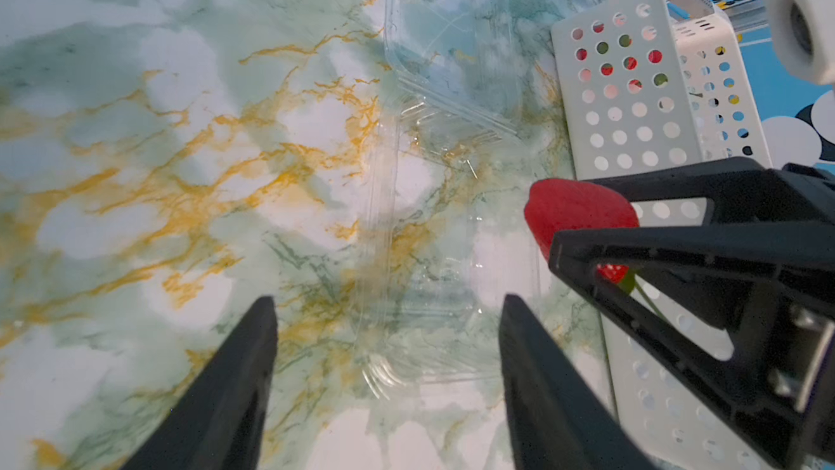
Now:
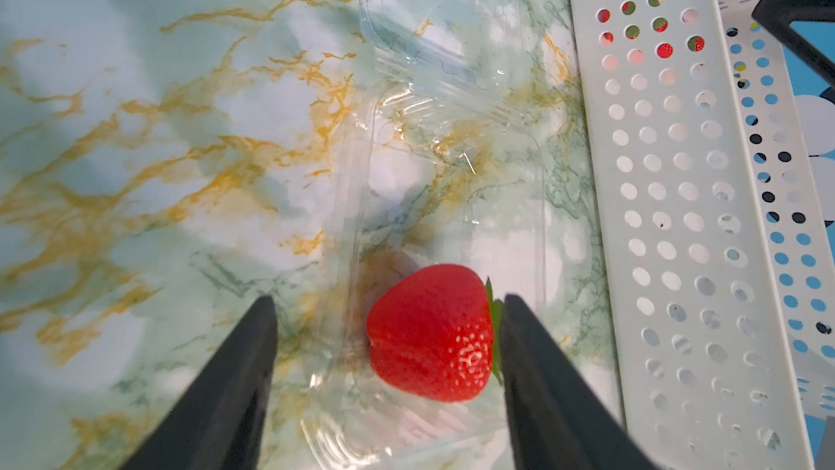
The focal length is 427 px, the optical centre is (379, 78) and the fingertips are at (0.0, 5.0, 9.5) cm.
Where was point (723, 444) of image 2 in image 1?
[703, 436]
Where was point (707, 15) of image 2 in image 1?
[669, 55]
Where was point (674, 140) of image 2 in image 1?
[647, 165]
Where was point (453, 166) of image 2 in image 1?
[458, 172]
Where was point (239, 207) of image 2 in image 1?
[296, 199]
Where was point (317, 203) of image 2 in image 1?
[353, 198]
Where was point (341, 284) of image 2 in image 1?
[373, 265]
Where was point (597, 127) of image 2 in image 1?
[581, 147]
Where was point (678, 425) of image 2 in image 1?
[664, 421]
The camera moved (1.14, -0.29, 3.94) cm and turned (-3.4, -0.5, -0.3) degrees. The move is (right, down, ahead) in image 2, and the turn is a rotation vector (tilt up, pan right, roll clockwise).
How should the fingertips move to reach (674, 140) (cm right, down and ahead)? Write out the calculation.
In image 1: (647, 165)
Lens distortion: small
Without the rotation = (647, 165) rotated by (3.4, 0.5, 0.3) degrees = (649, 141)
Parallax in x = 649 - 674 = -25 px
Pixels from centre = 649 - 379 = 270 px
Depth = (focal length * move right - pixels from centre * move ahead) / parallax = (427 * 1.14 - 270 * 3.94) / (-25) = (486.78 - 1063.8) / (-25) = -577.02 / (-25) = 23.1 cm
Right of the camera = (x - centre x) * depth / focal length = (674 - 379) * 23.1 / 427 = 16.0 cm
Down from the camera = (y - centre y) * depth / focal length = (140 - 78) * 23.1 / 427 = 3.4 cm
From the fingertips = (right, down, depth) - fingertips = (16.0, 3.4, 23.1) - (0.0, 5.0, 9.5) = (16.0, -1.6, 13.6) cm
Is that point where the fingertips would close? no
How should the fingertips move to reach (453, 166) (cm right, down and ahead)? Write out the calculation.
In image 1: (458, 172)
Lens distortion: small
Without the rotation = (458, 172) rotated by (3.4, 0.5, 0.3) degrees = (461, 146)
Parallax in y = 146 - 166 = -20 px
Pixels from centre = 146 - 78 = 68 px
Depth = (focal length * move down - pixels from centre * move ahead) / parallax = (427 * (-0.29) - 68 * 3.94) / (-20) = (-123.83 - 267.92) / (-20) = -391.75 / (-20) = 19.6 cm
Right of the camera: about 3.4 cm
Down from the camera: about 3.8 cm
From the fingertips = (right, down, depth) - fingertips = (3.4, 3.8, 19.6) - (0.0, 5.0, 9.5) = (3.4, -1.2, 10.1) cm
Is that point where the fingertips would close? no
